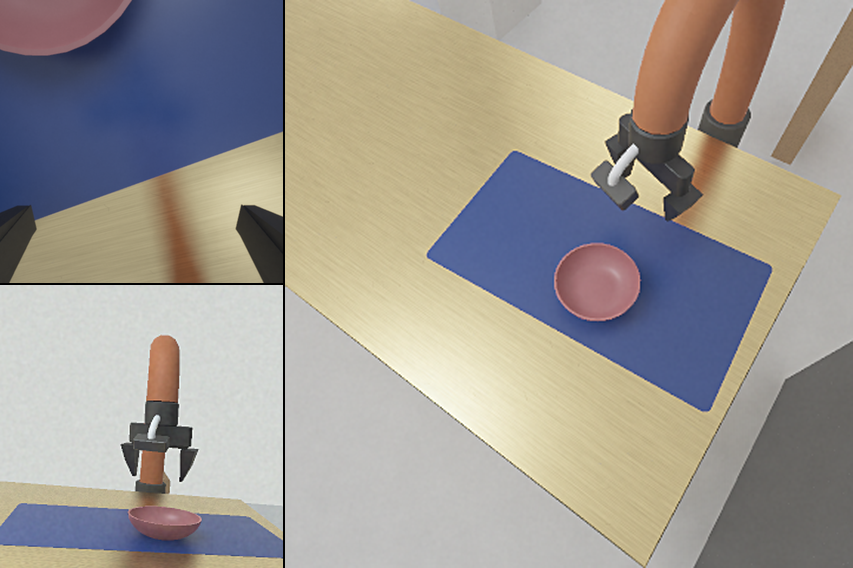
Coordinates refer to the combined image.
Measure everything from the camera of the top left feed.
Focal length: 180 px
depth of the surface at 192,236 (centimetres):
20
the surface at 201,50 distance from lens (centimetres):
13
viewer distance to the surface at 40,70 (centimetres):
14
